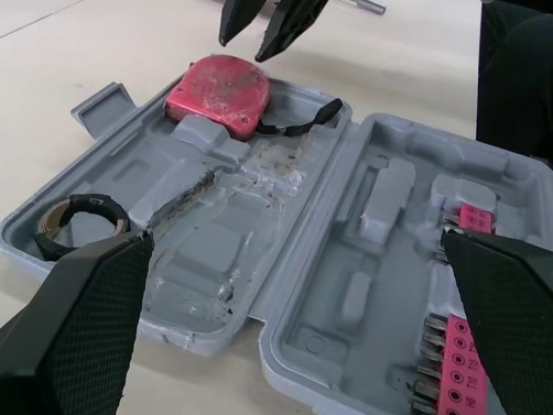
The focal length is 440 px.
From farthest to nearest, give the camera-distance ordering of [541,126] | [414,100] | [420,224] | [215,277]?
[541,126], [414,100], [420,224], [215,277]

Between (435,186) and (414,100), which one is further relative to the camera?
(414,100)

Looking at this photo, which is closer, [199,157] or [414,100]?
[199,157]

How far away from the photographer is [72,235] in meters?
0.203

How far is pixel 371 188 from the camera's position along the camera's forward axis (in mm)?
245

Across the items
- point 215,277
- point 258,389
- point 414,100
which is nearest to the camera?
point 258,389

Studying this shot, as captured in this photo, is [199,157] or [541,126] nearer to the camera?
[199,157]

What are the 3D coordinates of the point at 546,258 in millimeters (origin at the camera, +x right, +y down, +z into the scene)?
(47, 9, 75)

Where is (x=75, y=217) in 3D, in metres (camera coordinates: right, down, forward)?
(-0.099, 0.005, 0.211)

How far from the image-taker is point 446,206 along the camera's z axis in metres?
0.245

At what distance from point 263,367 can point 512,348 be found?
103 mm

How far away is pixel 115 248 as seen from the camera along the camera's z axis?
0.081 metres

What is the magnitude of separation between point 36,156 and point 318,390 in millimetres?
216

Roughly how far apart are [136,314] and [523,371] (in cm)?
7.4

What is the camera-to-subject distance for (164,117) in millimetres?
282

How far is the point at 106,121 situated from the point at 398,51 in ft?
0.980

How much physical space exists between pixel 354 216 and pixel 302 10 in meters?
0.127

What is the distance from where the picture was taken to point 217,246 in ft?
0.694

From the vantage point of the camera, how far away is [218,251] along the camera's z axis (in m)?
0.209

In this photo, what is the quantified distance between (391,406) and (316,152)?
0.482 ft

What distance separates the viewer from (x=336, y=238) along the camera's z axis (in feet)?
0.714

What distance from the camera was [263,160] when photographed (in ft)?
0.866

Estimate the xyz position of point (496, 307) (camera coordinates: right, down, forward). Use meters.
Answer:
(0.041, 0.019, 0.082)
